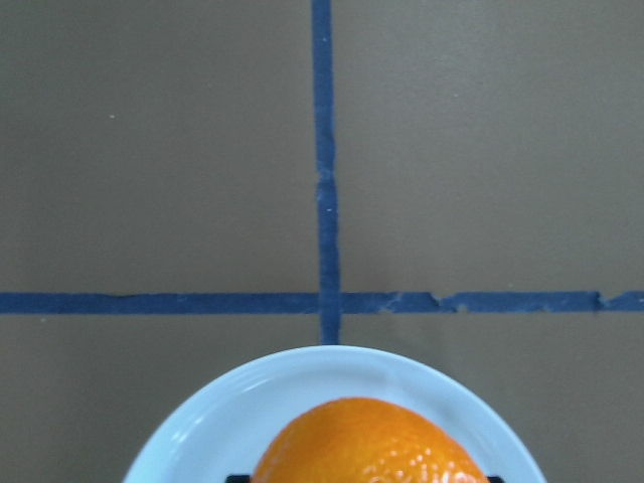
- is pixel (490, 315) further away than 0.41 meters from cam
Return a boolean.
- False
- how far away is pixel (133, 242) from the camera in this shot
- 0.219 meters.
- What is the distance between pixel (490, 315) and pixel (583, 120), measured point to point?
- 0.108 meters.
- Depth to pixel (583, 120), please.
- 0.231 meters.
